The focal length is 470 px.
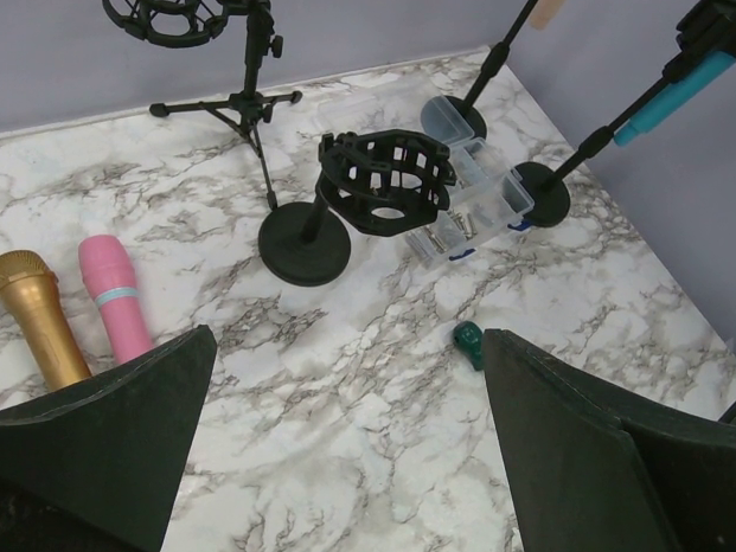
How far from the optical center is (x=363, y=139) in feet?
1.18

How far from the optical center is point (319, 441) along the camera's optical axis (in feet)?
1.52

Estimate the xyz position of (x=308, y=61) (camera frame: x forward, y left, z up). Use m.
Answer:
(0.661, 0.084, 0.305)

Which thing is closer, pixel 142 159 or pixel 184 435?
pixel 184 435

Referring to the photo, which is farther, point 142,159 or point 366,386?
point 142,159

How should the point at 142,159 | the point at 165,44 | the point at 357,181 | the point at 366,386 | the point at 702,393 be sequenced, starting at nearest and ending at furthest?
the point at 357,181, the point at 165,44, the point at 366,386, the point at 142,159, the point at 702,393

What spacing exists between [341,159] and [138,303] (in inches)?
9.81

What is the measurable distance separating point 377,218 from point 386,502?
0.29 metres

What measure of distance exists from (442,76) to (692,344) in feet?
1.90

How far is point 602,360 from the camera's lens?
0.62m

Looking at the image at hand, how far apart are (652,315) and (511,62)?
0.53 metres

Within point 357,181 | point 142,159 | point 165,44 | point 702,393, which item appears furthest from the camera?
point 702,393

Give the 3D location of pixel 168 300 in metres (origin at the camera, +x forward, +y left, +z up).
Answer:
(0.481, 0.207, -0.025)

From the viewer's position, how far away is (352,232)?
590 mm

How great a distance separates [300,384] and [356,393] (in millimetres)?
61

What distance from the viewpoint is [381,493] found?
46.0 cm

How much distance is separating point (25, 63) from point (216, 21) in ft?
0.70

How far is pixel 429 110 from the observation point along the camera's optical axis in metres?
0.72

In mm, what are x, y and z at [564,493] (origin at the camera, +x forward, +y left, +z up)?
(89, -39, -43)

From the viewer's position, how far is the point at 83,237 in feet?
1.58

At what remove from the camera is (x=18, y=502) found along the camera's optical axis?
0.07 meters

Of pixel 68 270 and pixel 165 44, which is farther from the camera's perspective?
pixel 68 270

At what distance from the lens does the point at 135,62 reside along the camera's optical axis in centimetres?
52.5
